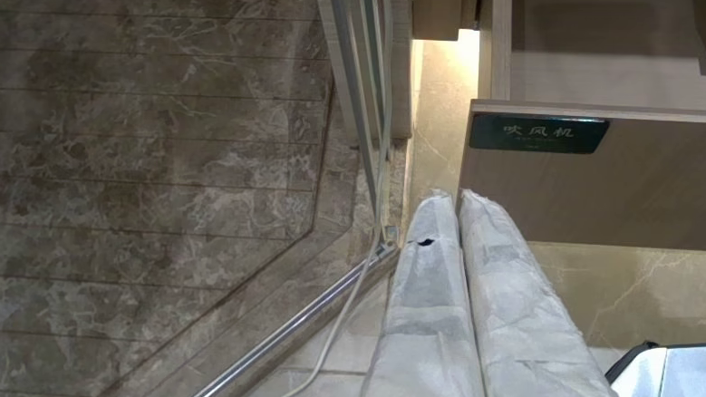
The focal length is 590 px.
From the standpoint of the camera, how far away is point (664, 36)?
23.36 inches

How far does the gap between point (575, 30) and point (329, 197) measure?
1.167ft

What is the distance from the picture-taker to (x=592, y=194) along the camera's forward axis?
460 millimetres

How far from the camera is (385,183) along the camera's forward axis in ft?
2.424

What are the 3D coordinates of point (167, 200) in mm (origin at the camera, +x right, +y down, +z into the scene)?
(-238, 3, 779)

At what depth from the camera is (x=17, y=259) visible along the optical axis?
750mm

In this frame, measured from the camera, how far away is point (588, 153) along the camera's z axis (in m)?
0.403

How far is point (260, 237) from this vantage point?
29.53 inches

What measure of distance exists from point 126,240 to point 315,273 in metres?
0.241

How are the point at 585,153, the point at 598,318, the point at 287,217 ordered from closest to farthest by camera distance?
the point at 585,153 → the point at 598,318 → the point at 287,217

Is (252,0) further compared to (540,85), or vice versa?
(252,0)

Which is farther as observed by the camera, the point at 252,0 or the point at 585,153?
the point at 252,0

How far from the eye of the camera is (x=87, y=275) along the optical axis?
2.418ft

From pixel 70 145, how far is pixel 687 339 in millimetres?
823

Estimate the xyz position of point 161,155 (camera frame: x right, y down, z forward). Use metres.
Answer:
(-0.252, -0.057, 0.808)

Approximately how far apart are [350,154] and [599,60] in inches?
13.38

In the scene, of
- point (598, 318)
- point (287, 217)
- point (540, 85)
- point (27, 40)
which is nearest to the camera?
point (540, 85)

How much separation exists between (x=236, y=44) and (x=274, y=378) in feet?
1.569

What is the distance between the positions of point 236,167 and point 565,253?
0.439 metres

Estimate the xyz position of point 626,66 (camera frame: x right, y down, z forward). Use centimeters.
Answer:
(28.0, -13.6, 58.9)

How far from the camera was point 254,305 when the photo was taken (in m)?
0.711

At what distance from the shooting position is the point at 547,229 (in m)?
0.532

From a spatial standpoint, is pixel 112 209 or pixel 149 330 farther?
pixel 112 209
